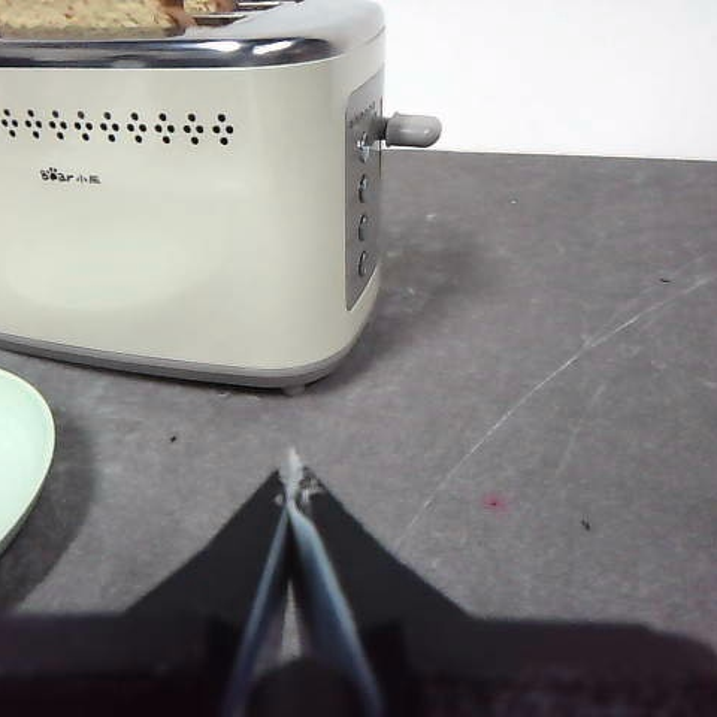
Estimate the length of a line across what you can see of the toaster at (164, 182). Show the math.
Real size ≈ 17.2 cm
Opposite edges: (154, 32), (178, 376)
Apparent size = sqrt((178 - 154)^2 + (376 - 32)^2) = 345 px
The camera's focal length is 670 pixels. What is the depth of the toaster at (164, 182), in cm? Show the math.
Distance from the camera = focal length * real size / apparent size = 670 * 17.2 / 345 = 33.4 cm
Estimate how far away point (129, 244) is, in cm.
33.0
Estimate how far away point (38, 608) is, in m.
0.260
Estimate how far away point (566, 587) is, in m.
0.259
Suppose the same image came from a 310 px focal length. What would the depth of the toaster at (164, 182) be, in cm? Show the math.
Distance from the camera = focal length * real size / apparent size = 310 * 17.2 / 345 = 15.5 cm
